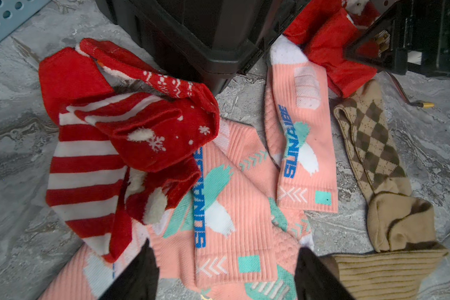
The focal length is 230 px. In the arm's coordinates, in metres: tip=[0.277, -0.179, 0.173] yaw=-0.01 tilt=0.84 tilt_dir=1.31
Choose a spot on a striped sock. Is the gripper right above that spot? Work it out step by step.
Striped sock: at (86, 168)
Spot straight below the gripper: (188, 236)
Error right in the image ≈ -0.104 m
Error up in the image ≈ 0.060 m
Image right, in the arm's axes = (cos(yaw), sin(yaw)) = (cos(-0.01), sin(-0.01)) = (1.000, -0.010)
Image up, in the arm's axes = (-sin(yaw), cos(yaw)) = (0.010, 1.000)
Move = error right × image right + error up × image up = -0.104 × (1.000, -0.010) + 0.060 × (0.010, 1.000) = (-0.103, 0.061) m
Goal = tip + move = (0.277, -0.179) + (-0.103, 0.061) = (0.174, -0.118) m
Distance to move = √((-0.103)² + 0.061²) = 0.120 m
Lined up (within 0.02 m)? 0.120 ≥ 0.02, so no
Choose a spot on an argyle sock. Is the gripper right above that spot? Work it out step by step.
Argyle sock: at (373, 144)
Spot straight below the gripper: (188, 236)
Error right in the image ≈ 0.254 m
Error up in the image ≈ 0.107 m
Image right, in the arm's axes = (cos(yaw), sin(yaw)) = (cos(-0.01), sin(-0.01)) = (1.000, -0.010)
Image up, in the arm's axes = (-sin(yaw), cos(yaw)) = (0.010, 1.000)
Move = error right × image right + error up × image up = 0.254 × (1.000, -0.010) + 0.107 × (0.010, 1.000) = (0.255, 0.104) m
Goal = tip + move = (0.277, -0.179) + (0.255, 0.104) = (0.532, -0.075) m
Distance to move = √(0.255² + 0.104²) = 0.275 m
Lined up (within 0.02 m)? 0.275 ≥ 0.02, so no
